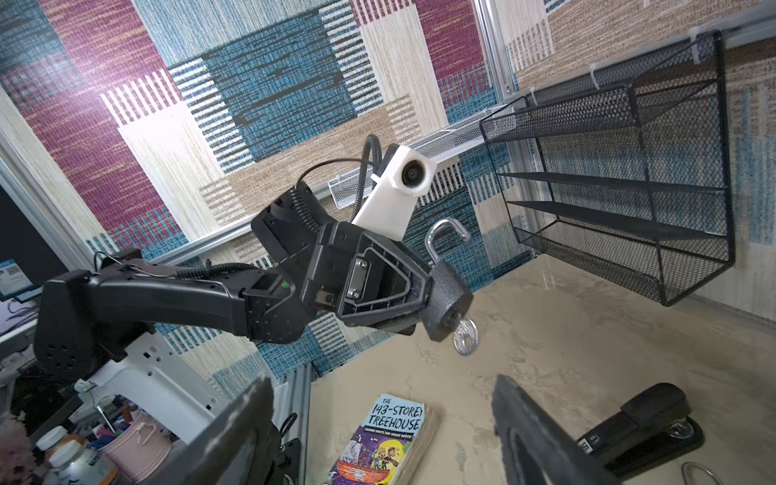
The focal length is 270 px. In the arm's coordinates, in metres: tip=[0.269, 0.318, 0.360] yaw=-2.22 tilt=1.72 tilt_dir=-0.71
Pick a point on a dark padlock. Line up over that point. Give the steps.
Dark padlock: pixel (448, 293)
Spot straight below the gripper: below the picture
Gap right in the picture ≈ 0.036 m
Gap up in the picture ≈ 0.051 m
Picture right, in the arm's axes = (cos(yaw), sin(yaw)) = (cos(-2.22), sin(-2.22)) = (-0.605, -0.797)
Picture up, in the arm's axes = (-sin(yaw), cos(yaw)) = (0.797, -0.605)
Move = gap right × picture right + gap up × picture up = 0.036 × (-0.605, -0.797) + 0.051 × (0.797, -0.605) = (0.019, -0.060) m
Goal = tip + move = (0.269, 0.318) + (0.019, -0.060) = (0.288, 0.258) m
Length of the move = √(0.019² + (-0.060)²) = 0.063 m
Lined up already (within 0.02 m)? 0.063 ≥ 0.02, so no
